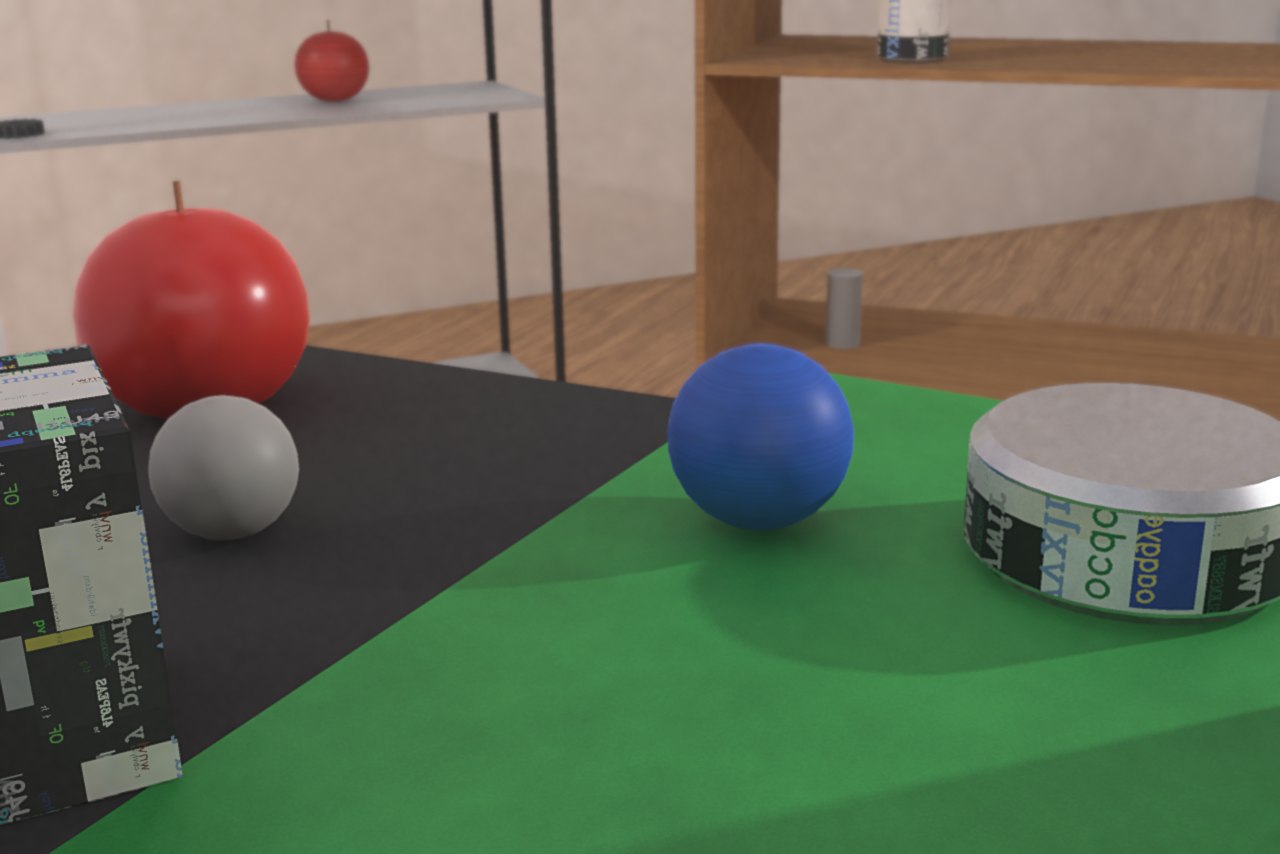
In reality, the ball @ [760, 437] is 5 cm wide.
